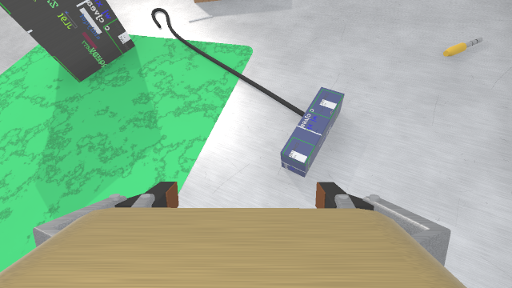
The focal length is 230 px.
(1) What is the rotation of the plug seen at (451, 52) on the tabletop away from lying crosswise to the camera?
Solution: 22 deg
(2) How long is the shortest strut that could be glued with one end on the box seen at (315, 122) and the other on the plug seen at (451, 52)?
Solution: 6.6 inches
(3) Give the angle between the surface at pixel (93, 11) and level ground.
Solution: 90 deg
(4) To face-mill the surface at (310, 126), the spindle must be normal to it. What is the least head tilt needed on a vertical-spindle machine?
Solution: 0 deg
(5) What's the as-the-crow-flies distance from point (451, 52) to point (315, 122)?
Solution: 8.7 inches
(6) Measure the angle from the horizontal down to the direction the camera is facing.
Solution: 57 deg
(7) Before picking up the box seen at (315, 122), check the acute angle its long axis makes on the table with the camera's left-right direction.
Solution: 58 deg
